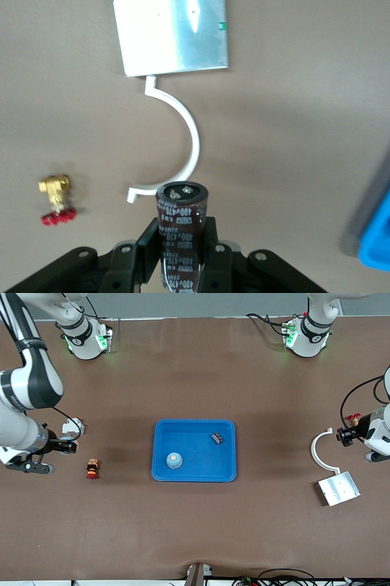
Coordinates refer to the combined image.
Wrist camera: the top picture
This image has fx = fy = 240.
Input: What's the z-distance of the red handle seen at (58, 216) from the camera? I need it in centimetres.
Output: Close to 37.4 cm.
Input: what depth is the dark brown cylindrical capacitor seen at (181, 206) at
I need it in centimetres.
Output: Roughly 12.2 cm from the viewpoint.
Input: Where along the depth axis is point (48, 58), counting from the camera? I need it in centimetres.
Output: It's 32.8 cm away.
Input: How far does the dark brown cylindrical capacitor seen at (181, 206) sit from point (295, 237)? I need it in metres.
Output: Just about 0.389 m.
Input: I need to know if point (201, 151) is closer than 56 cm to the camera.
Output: Yes.
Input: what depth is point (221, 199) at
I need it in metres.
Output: I'd say 0.405 m.
